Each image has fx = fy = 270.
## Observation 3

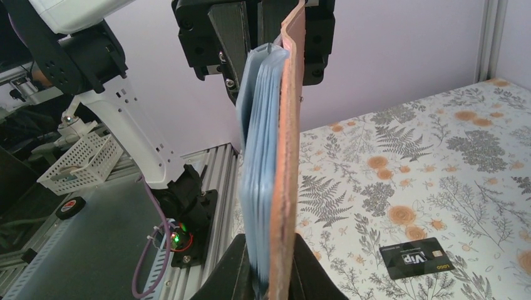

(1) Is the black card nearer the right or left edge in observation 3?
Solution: right
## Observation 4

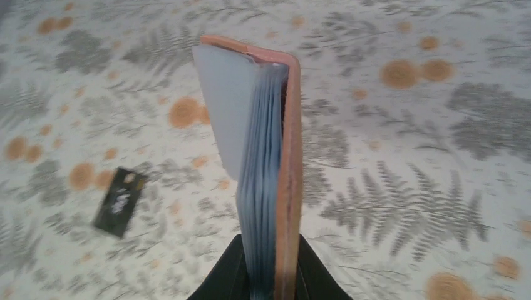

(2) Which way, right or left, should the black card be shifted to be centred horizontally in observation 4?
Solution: right
